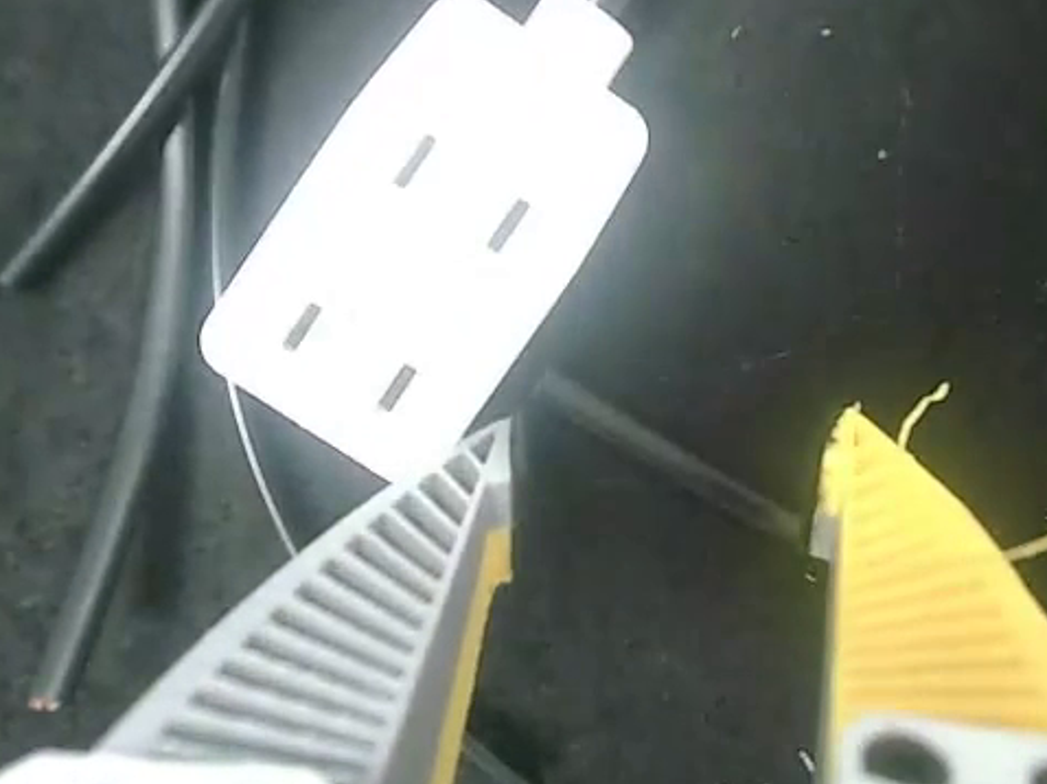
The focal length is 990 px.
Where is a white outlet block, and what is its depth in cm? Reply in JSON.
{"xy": [421, 292], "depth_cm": 10.9}
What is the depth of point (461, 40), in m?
0.107
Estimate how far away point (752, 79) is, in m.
0.131
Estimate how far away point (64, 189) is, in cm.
12.5
